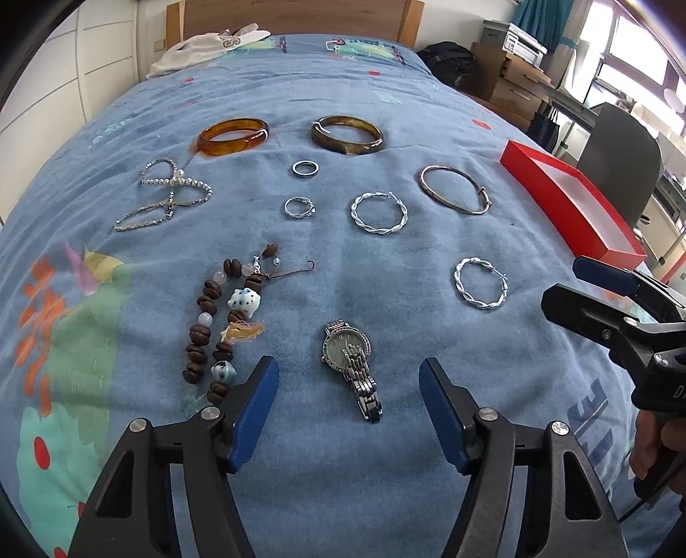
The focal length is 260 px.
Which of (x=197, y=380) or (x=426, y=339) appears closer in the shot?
(x=197, y=380)

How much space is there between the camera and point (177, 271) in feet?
0.428

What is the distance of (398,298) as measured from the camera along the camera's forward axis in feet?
0.473

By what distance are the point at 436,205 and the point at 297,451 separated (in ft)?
0.618

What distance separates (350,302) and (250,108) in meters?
0.309

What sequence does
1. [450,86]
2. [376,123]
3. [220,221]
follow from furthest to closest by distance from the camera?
[450,86], [376,123], [220,221]

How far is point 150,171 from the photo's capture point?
0.176 metres

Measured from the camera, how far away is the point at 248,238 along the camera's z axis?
15.1 centimetres

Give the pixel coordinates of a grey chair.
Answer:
(618,155)

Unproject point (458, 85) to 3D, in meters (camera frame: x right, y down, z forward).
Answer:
(0.801, -1.499, 1.350)

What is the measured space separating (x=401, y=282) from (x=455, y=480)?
11.1cm

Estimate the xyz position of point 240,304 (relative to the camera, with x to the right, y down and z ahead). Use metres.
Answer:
(-0.054, 0.006, 0.125)

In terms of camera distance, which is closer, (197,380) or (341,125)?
(197,380)

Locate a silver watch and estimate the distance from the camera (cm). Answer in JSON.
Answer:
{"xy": [353, 365], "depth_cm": 12.0}

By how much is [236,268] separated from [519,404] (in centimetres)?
17.5

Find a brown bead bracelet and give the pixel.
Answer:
(200, 334)

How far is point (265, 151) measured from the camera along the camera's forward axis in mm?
200

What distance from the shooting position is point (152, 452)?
0.168 feet

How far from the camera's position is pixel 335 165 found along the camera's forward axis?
0.204 meters

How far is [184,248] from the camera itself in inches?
5.50
